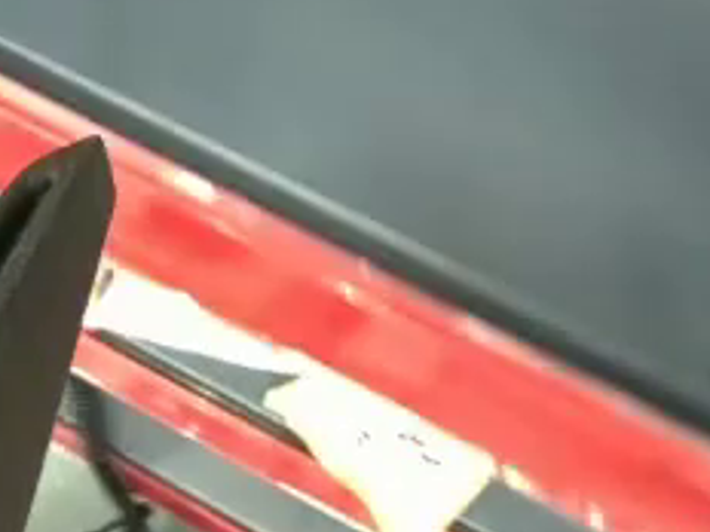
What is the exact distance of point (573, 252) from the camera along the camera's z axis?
0.235 metres

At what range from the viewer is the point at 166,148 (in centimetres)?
24.9

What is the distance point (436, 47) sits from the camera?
259 mm

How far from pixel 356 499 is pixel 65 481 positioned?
62.7cm

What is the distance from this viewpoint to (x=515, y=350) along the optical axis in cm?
23.0

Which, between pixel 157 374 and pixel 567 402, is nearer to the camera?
pixel 567 402

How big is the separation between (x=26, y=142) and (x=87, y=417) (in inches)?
33.09

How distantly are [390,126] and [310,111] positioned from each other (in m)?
0.020

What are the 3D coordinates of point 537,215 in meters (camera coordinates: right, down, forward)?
(0.044, -0.012, 0.239)

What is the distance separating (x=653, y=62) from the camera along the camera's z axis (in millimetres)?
257

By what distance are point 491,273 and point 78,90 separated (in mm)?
114

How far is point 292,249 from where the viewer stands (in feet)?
0.800

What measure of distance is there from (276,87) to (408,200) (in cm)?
4.6

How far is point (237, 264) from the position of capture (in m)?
0.255

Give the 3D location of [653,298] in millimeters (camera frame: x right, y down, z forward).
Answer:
(69, 8, 231)

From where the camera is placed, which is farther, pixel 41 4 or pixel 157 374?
pixel 157 374

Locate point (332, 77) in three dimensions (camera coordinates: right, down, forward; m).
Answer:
(-0.006, -0.048, 0.255)

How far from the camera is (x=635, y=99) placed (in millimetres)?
252

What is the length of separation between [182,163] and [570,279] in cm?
9.8

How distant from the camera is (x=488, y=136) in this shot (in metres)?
0.248
